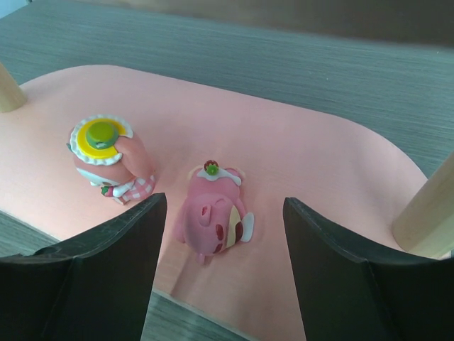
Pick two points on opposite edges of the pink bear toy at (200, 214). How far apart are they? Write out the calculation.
Physical size ≈ 4.7 cm
Edges: (175, 227), (240, 195)
Size in pixels = √((240 − 175)² + (227 − 195)²) = 72 px
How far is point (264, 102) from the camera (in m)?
0.248
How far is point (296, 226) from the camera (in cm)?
12.2
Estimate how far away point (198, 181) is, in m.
0.163
